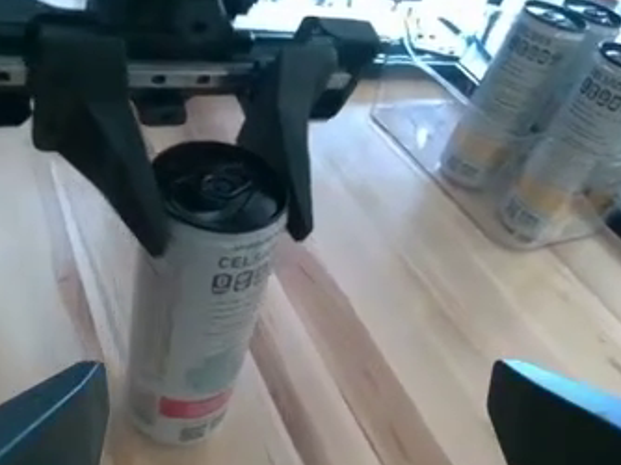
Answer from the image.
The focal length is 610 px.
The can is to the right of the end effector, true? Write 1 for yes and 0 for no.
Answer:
0
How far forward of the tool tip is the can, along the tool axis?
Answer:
Approximately 4.8 inches.
